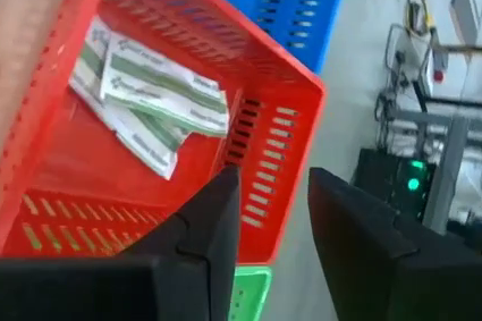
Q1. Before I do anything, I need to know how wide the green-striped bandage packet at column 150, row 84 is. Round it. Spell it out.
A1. three centimetres

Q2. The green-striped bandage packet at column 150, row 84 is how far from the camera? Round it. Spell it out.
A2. nineteen centimetres

